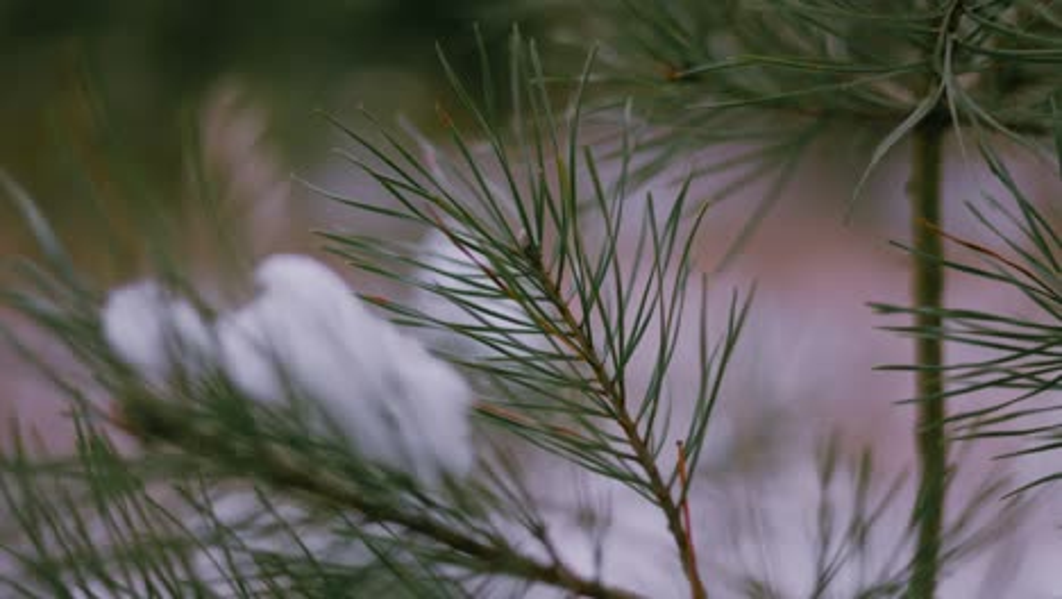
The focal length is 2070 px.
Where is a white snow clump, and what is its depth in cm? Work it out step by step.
Position in the image: (312, 364)
Opposite edges: (116, 291), (470, 432)
Apparent size = √((470 − 116)² + (432 − 291)²) = 381 px
Real size ≈ 10.0 cm
Distance = focal length × real size / apparent size = 2070 × 10.0 / 381 = 54.3 cm
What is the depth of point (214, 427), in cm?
51.6
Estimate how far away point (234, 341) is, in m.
0.533
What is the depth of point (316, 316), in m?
0.537
